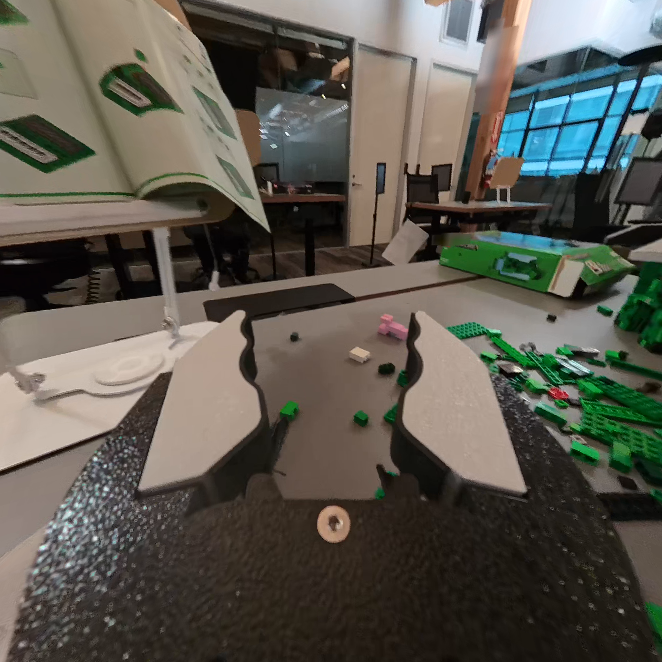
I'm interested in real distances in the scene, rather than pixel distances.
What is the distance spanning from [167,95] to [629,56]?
398.5 cm

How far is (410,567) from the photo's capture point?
0.146ft

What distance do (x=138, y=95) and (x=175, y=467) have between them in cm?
28.3

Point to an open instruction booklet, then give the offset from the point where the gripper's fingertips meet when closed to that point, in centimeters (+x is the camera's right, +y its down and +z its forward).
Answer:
(107, 107), offset (-17.3, -16.3, 7.1)

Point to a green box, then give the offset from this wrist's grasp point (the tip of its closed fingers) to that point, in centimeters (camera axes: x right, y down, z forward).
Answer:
(530, 263), offset (40.1, -12.6, 41.5)

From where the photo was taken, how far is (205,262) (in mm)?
1872

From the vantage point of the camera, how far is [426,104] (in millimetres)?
4024

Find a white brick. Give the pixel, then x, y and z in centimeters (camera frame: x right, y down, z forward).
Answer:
(359, 354), at (3.4, 2.8, 32.9)

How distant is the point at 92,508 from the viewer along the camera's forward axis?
0.180 feet

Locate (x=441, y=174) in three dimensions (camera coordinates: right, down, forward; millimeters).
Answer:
(1370, -1940, 3454)

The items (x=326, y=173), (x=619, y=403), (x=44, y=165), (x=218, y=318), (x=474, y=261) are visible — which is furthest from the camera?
(x=326, y=173)

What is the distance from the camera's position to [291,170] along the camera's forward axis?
360.7 cm

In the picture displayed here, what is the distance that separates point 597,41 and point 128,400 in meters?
5.64

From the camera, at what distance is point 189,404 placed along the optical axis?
77mm

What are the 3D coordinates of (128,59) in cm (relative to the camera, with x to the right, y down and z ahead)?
(-15.4, -20.6, 21.1)

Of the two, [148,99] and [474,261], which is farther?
[474,261]

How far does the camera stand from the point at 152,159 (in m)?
0.22

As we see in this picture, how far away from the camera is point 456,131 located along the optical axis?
4.46 meters

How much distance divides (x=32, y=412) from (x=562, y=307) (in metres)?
0.72

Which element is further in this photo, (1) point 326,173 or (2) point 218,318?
(1) point 326,173
